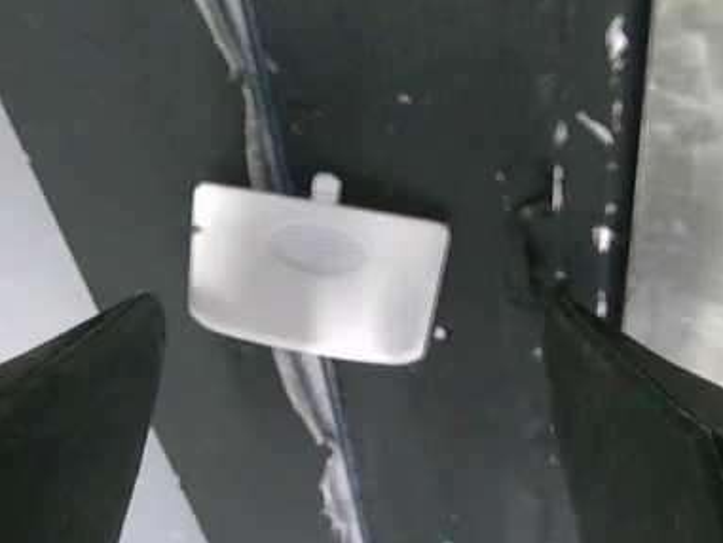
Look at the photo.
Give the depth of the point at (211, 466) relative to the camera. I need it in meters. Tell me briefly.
The camera sees the point at (211, 466) at a depth of 0.213 meters.
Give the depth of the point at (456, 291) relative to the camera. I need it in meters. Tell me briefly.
The camera sees the point at (456, 291) at a depth of 0.153 meters.
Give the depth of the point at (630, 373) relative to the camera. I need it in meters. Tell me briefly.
The camera sees the point at (630, 373) at a depth of 0.101 meters.
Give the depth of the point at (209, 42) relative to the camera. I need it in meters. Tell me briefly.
The camera sees the point at (209, 42) at a depth of 0.127 meters.
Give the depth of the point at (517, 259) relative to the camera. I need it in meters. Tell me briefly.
The camera sees the point at (517, 259) at a depth of 0.144 meters.
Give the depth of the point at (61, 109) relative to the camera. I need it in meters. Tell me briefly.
The camera sees the point at (61, 109) at a depth of 0.144 meters.
